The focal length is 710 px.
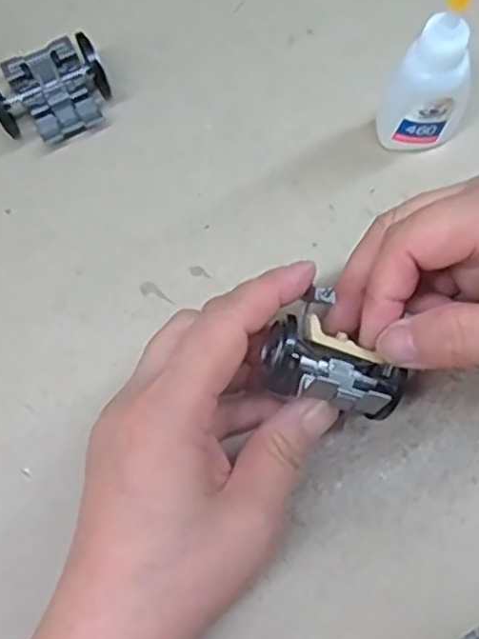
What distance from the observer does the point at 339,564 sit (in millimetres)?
256

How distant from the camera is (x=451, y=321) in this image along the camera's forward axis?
224mm

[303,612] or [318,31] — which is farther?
[318,31]

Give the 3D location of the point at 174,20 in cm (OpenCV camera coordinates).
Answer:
(-2.9, -13.6, 33.7)

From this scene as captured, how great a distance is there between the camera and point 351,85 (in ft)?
1.07

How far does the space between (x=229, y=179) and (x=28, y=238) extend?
8.8cm

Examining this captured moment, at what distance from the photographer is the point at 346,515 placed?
0.26 m

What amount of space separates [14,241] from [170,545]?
16.1 centimetres

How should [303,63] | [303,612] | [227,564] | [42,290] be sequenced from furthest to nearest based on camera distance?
[303,63], [42,290], [303,612], [227,564]

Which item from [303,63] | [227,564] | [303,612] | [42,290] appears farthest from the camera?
[303,63]

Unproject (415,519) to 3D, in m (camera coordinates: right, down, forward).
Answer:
(0.067, 0.076, 0.261)

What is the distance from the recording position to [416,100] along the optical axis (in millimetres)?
281

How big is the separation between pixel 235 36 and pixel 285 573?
235 millimetres

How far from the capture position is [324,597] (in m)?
0.25

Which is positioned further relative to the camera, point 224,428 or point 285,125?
point 285,125

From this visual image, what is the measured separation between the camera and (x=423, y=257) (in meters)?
0.23

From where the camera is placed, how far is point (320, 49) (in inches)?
13.01

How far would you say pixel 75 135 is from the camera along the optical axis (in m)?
0.32

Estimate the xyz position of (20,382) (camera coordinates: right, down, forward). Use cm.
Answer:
(-8.7, 2.5, 28.5)

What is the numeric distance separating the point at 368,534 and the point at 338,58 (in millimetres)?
211

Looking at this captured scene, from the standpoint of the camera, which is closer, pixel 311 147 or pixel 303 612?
pixel 303 612
